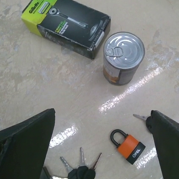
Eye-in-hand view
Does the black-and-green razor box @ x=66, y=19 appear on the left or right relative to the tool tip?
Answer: Left
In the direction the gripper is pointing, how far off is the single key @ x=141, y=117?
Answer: 11.2 cm
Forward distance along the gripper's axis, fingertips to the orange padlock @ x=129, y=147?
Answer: 4.7 cm
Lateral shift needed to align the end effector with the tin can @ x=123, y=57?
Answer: Right 3.1 cm
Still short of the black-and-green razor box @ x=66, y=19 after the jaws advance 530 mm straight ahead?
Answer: Nope
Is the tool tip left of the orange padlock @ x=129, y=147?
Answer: Yep
